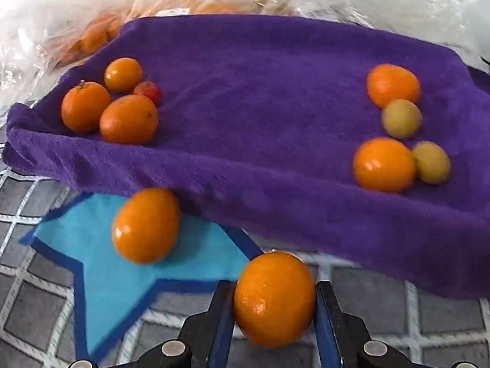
Please work out how wide the orange is.
Approximately 29 mm.
Let me know the depth of the light blue star-shaped mat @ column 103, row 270.
Estimated at 144 mm.
Which one's further back, the purple towel or the orange?
The purple towel is farther.
What's the as-the-crow-flies distance from the purple towel @ column 268, row 131 to the orange @ column 275, row 298?
Estimated: 125 mm.
